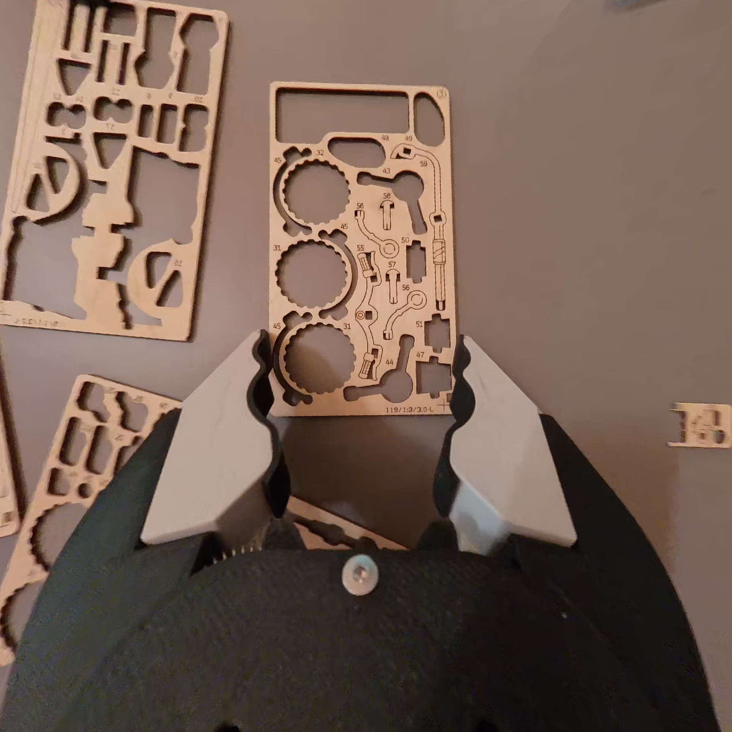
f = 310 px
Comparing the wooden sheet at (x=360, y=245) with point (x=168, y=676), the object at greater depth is the wooden sheet at (x=360, y=245).
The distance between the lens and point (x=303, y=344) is 0.150m.
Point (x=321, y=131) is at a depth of 0.156m.
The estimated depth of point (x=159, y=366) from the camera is 0.147m.
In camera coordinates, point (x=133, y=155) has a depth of 0.149m.
